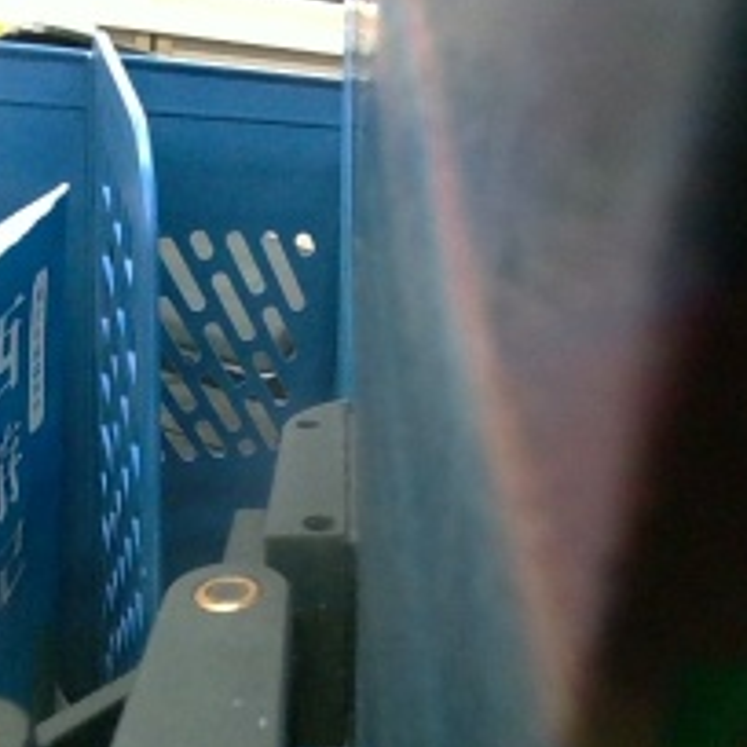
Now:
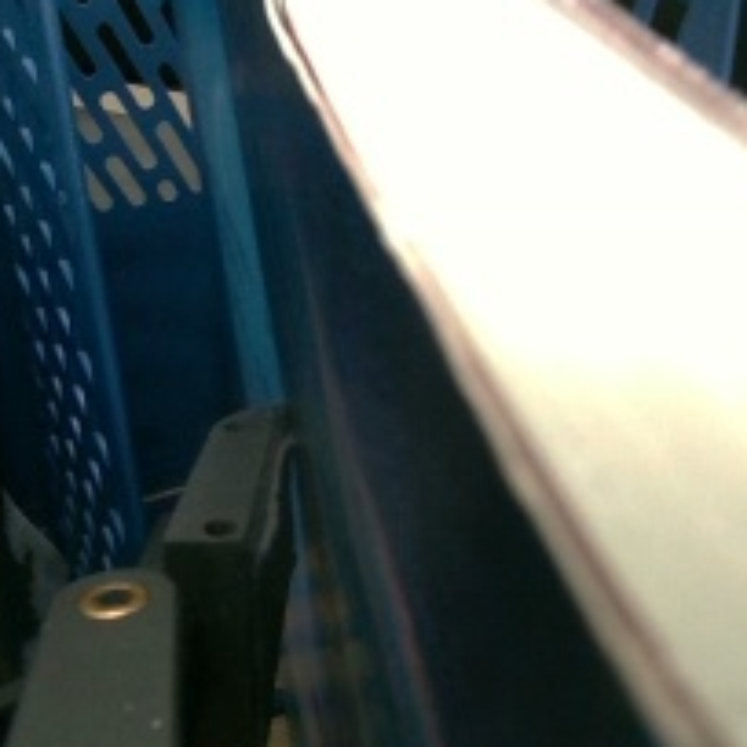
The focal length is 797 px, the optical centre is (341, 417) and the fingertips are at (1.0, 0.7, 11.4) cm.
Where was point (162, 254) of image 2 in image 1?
[234, 491]
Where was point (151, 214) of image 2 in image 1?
[229, 464]
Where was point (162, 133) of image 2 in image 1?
[246, 403]
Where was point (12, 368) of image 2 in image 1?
[83, 616]
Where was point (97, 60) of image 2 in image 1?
[197, 347]
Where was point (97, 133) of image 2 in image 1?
[192, 403]
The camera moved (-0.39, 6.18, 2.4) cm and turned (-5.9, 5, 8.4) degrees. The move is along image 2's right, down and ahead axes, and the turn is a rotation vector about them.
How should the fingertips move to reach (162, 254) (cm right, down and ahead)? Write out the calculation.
In image 1: (234, 491)
Lens distortion: small
With the camera's turn undone = (234, 491) rotated by (5.9, -5, -8.4) degrees = (169, 430)
Parallax in y = 430 - 254 = 176 px
Pixels from centre = 430 - 417 = 13 px
Depth = (focal length * move down - pixels from centre * move ahead) / parallax = (797 * 6.18 - 13 * 2.4) / 176 = (4925.46 - 31.2) / 176 = 4894.26 / 176 = 27.8 cm
Right of the camera = (x - centre x) * depth / focal length = (162 - 341) * 27.8 / 797 = -6.2 cm
Down from the camera = (y - centre y) * depth / focal length = (254 - 417) * 27.8 / 797 = -5.7 cm
From the fingertips = (right, down, depth) - fingertips = (-6.2, -5.7, 27.8) - (1.0, 0.7, 11.4) = (-7.2, -6.4, 16.4) cm
Between the fingers? no
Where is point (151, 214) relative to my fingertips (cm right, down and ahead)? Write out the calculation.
In image 1: (229, 464)
Lens distortion: small
With the camera's turn undone = (229, 464) rotated by (5.9, -5, -8.4) degrees = (160, 403)
Parallax in y = 403 - 214 = 189 px
Pixels from centre = 403 - 417 = -14 px
Depth = (focal length * move down - pixels from centre * move ahead) / parallax = (797 * 6.18 - (-14) * 2.4) / 189 = (4925.46 - (-33.6)) / 189 = 4959.06 / 189 = 26.2 cm
Right of the camera = (x - centre x) * depth / focal length = (151 - 341) * 26.2 / 797 = -6.2 cm
Down from the camera = (y - centre y) * depth / focal length = (214 - 417) * 26.2 / 797 = -6.7 cm
From the fingertips = (right, down, depth) - fingertips = (-6.2, -6.7, 26.2) - (1.0, 0.7, 11.4) = (-7.2, -7.4, 14.8) cm
Between the fingers? no
